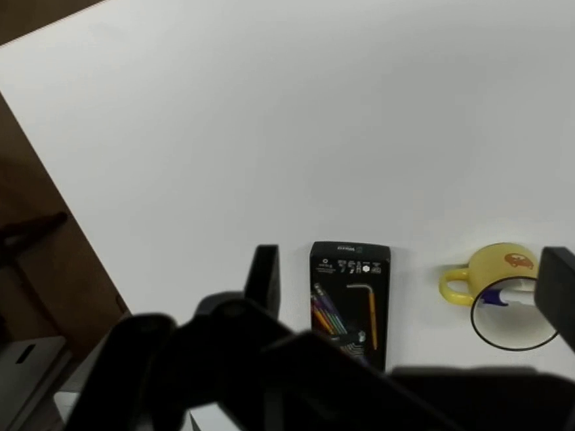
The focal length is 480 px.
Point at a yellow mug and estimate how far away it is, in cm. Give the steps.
Location: (503, 261)
Endpoints: (440, 291), (532, 254)
Apparent size = √((532 − 440)² + (291 − 254)²) = 99 px
Physical size ≈ 11.6 cm
Depth = focal length × physical size / apparent size = 480 × 11.6 / 99 = 56.2 cm
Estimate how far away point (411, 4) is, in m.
0.48
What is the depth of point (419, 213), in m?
0.57
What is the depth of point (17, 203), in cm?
159.4
